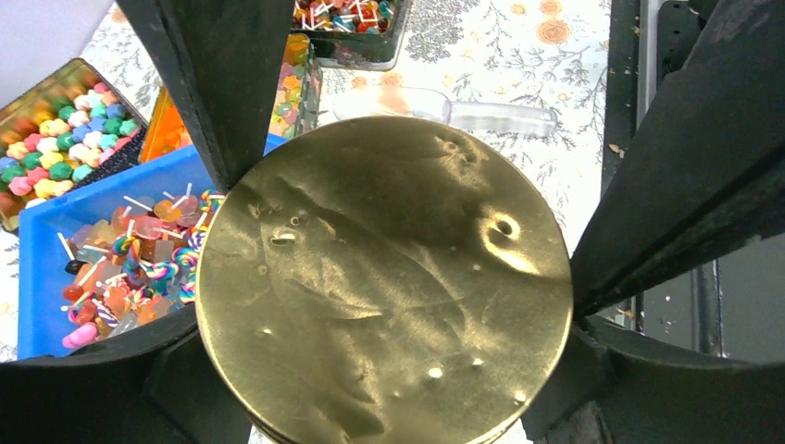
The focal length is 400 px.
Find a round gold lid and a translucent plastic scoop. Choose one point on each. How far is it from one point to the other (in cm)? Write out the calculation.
Round gold lid: at (385, 289), depth ≈ 8.4 cm
Translucent plastic scoop: at (368, 101), depth ≈ 47.1 cm
Offset in the image plane ≈ 16.4 cm
Depth offset = 47.1 − 8.4 = 38.7 cm
Straight-line distance = √(offset in the image plane² + depth offset²) = √(16.4² + 38.7²) = 42.0 cm
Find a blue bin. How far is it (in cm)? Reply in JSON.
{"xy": [88, 203], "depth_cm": 34.1}
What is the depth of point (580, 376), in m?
0.083
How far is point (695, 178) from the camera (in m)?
0.066
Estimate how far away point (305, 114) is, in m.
0.429
